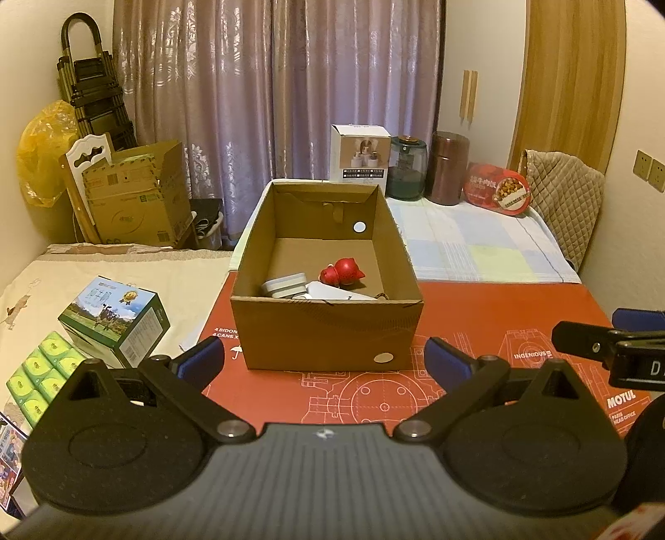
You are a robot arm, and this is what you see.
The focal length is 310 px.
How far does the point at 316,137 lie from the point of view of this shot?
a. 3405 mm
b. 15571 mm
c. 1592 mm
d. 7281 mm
c.
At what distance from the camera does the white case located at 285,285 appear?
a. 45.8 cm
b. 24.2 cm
a.
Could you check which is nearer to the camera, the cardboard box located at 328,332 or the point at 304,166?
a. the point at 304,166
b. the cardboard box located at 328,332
b.
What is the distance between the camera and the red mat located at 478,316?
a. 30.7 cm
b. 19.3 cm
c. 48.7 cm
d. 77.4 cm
c.
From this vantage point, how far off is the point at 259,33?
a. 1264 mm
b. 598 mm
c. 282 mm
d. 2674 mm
a.
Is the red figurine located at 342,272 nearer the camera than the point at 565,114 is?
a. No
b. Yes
b.
